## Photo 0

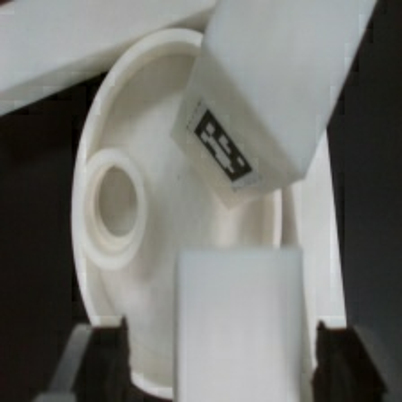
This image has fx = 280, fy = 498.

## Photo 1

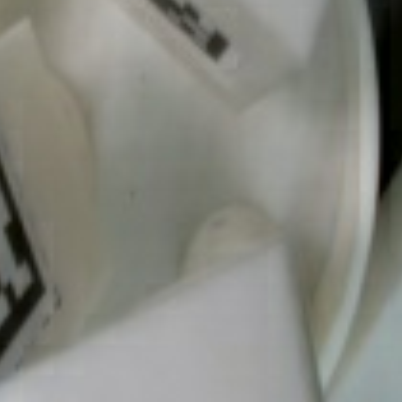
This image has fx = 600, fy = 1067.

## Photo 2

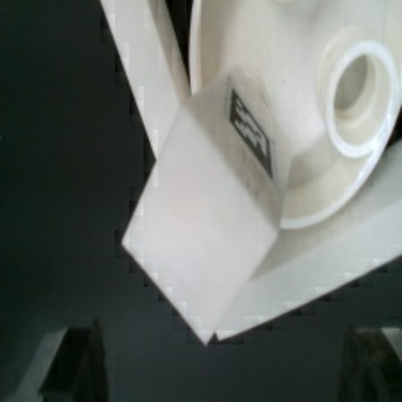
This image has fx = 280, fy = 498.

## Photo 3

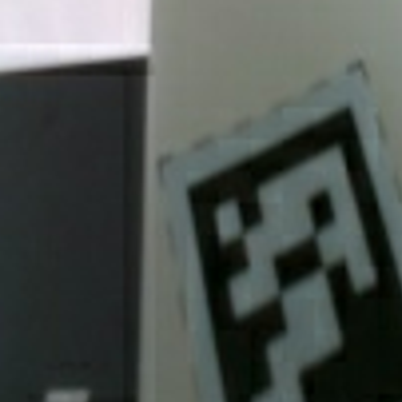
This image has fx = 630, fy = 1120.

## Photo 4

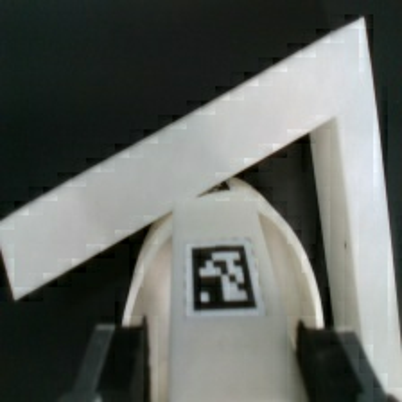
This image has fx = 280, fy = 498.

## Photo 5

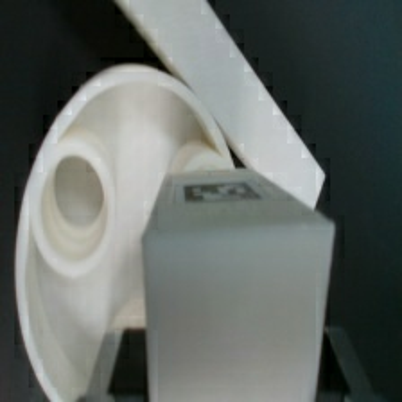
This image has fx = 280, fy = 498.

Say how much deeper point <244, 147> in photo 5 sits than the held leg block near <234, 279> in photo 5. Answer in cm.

7.5 cm

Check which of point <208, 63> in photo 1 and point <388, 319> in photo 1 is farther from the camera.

Point <388, 319> in photo 1

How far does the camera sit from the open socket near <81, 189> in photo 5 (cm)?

13.6 cm

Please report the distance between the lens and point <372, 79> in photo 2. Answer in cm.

14.9 cm

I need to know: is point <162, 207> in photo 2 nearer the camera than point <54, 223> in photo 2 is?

Yes

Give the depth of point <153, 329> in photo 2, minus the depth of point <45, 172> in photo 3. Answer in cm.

3.8 cm

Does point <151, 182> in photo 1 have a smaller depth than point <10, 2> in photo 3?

No

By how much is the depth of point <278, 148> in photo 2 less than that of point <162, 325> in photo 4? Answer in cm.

3.0 cm

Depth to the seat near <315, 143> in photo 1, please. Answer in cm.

15.3 cm

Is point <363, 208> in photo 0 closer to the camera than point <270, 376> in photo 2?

Yes

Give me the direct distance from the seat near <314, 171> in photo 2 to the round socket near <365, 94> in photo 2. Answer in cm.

3.5 cm

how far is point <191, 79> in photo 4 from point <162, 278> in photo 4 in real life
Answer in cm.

6.2 cm

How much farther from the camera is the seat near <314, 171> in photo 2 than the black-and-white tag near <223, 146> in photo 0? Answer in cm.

6.9 cm

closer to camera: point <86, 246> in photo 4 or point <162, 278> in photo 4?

Point <86, 246> in photo 4

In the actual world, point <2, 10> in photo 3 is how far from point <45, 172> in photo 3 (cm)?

6.5 cm

